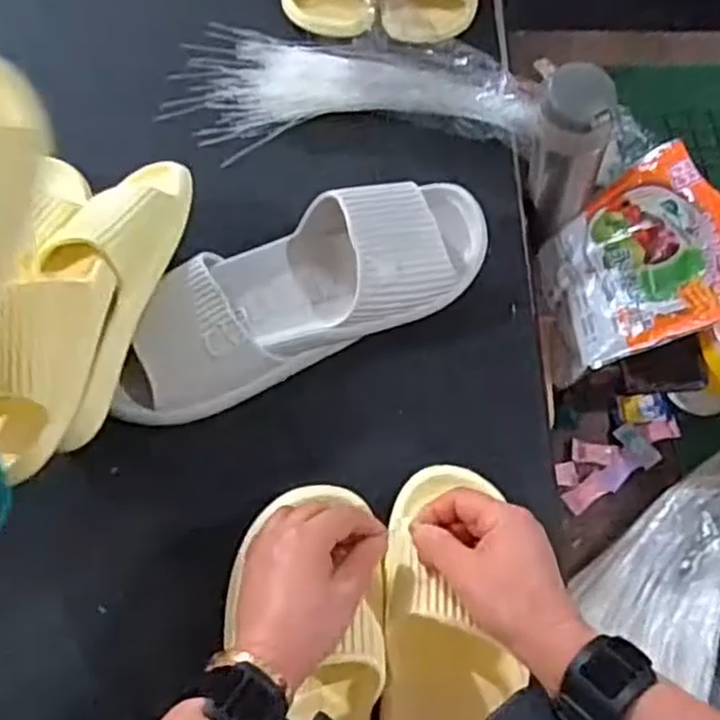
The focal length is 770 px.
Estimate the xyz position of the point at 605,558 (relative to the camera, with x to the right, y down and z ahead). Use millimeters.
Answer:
(216, 174, 673)

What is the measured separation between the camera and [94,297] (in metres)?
0.554

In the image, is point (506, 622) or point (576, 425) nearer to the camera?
point (506, 622)

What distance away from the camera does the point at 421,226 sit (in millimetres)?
623

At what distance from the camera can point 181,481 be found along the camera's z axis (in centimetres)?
60.1

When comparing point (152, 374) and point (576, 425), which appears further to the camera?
point (576, 425)

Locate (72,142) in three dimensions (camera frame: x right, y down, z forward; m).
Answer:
(-0.387, -0.293, 1.031)

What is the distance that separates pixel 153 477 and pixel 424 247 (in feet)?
0.918

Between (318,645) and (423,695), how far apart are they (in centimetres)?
11.1

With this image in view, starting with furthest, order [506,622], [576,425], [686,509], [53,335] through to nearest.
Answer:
[576,425]
[686,509]
[53,335]
[506,622]

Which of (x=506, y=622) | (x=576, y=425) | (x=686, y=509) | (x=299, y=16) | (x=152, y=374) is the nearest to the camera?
(x=506, y=622)

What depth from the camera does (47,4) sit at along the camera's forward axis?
952mm

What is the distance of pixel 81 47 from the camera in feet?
3.255

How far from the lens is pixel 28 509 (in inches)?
21.13

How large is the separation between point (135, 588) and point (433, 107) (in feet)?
1.650

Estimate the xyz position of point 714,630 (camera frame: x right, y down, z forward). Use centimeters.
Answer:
(29.3, 22.4, 63.4)

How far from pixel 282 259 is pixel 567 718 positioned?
39.8cm

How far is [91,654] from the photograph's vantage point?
54.1 centimetres

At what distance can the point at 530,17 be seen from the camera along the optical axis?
4.798ft

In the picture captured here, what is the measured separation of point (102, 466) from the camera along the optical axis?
1.882 ft

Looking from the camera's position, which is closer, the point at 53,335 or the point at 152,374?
the point at 53,335

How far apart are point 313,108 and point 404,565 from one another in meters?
0.455

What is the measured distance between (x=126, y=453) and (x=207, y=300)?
0.432 ft
